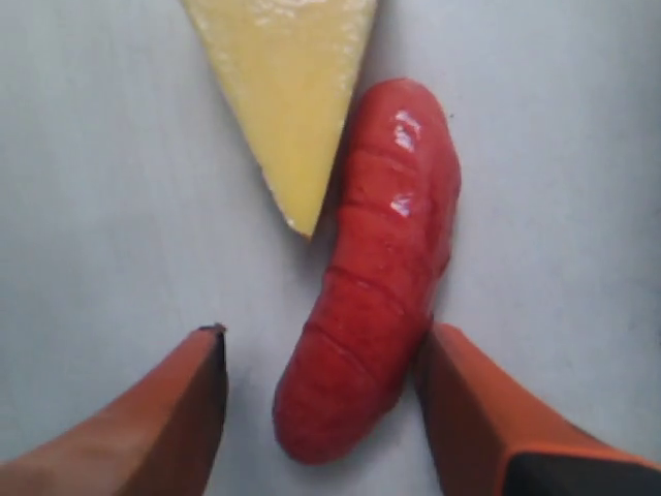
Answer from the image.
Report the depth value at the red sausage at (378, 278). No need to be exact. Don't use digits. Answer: Eleven centimetres.
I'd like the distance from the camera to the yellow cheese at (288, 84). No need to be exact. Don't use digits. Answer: Ten centimetres.
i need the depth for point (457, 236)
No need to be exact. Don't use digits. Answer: Thirteen centimetres.
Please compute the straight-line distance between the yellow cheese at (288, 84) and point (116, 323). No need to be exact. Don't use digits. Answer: Nine centimetres.
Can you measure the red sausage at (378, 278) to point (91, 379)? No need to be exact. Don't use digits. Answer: Nine centimetres.
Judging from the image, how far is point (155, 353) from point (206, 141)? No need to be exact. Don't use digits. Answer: Six centimetres.
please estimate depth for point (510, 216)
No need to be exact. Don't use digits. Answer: Thirteen centimetres.
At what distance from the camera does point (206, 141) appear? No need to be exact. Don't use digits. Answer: Fourteen centimetres.
